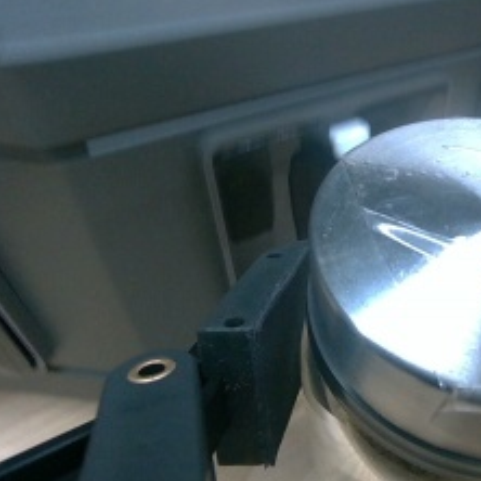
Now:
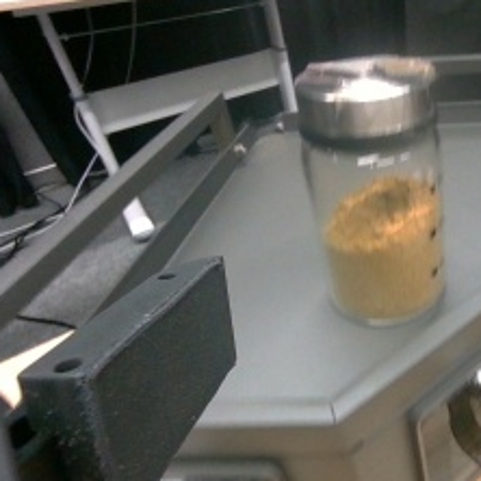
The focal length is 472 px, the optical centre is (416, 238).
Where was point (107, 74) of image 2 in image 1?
out of view
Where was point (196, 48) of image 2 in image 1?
out of view
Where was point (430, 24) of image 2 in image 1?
out of view
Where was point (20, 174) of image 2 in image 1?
out of view
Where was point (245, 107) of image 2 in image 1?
out of view
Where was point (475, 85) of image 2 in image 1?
out of view
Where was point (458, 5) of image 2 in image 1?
out of view
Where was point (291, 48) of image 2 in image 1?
out of view
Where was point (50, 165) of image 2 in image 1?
out of view
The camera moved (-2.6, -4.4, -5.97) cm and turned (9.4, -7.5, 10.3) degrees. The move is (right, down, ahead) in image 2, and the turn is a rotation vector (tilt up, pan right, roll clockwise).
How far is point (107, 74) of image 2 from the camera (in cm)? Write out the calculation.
Same point in image 1: out of view, so can't triangulate
Depth ≈ 183.9 cm
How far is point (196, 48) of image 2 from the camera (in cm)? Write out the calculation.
Same point in image 1: out of view, so can't triangulate
Depth ≈ 200.9 cm
